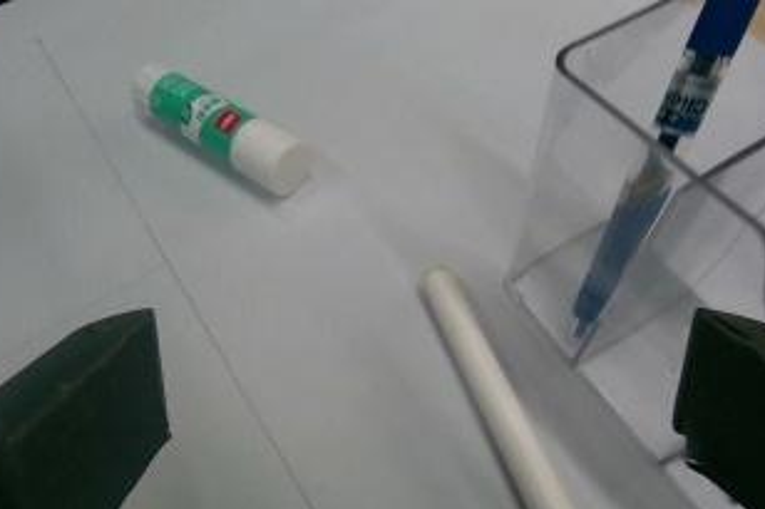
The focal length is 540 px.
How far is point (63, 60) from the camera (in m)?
0.306
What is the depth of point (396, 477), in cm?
17.9
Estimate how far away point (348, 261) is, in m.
0.223
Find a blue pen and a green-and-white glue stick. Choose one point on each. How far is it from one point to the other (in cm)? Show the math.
Blue pen: pixel (694, 98), depth ≈ 14.1 cm
Green-and-white glue stick: pixel (262, 150), depth ≈ 22.7 cm
Gap in the image plane ≈ 13.1 cm
Depth gap = 22.7 - 14.1 = 8.6 cm
Distance = √(gap in the image plane² + depth gap²) = √(13.1² + 8.6²) = 15.7 cm
